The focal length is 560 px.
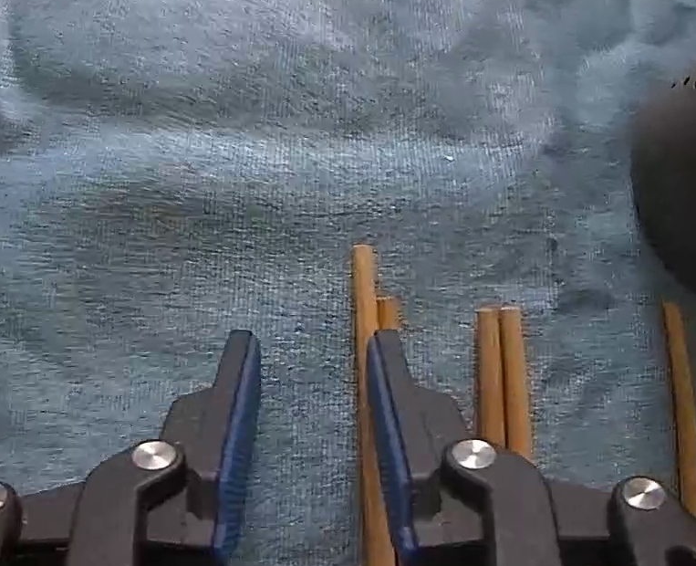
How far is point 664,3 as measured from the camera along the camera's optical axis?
17.6cm

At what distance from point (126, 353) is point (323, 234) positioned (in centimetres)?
5.9

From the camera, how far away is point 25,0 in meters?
0.146

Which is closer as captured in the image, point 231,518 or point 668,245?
point 231,518

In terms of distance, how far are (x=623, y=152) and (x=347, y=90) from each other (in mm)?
90

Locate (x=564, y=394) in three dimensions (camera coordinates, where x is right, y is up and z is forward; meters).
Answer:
(0.059, -0.032, 0.145)

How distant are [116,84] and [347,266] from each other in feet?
0.277

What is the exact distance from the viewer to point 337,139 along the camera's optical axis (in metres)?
0.150

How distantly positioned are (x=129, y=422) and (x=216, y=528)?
2.67 inches

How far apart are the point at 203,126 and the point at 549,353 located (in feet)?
0.372

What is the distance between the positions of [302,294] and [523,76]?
0.096 m

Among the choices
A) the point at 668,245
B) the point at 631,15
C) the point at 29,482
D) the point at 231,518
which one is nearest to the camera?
the point at 231,518

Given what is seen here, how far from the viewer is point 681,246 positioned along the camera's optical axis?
0.473 ft

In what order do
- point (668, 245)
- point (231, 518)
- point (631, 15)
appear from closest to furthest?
point (231, 518) < point (668, 245) < point (631, 15)

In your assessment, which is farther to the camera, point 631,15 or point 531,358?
point 631,15

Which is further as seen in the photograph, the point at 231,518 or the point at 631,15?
the point at 631,15

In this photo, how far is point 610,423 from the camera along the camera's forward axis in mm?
145

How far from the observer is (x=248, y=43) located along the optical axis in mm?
152

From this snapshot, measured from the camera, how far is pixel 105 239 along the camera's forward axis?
13.7 centimetres

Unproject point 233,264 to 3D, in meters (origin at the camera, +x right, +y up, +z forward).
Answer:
(-0.029, 0.004, 0.140)

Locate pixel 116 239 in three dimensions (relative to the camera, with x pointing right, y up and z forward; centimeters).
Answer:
(-6.0, 1.0, 13.7)

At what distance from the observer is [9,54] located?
142mm

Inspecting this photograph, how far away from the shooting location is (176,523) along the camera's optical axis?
2.83 inches
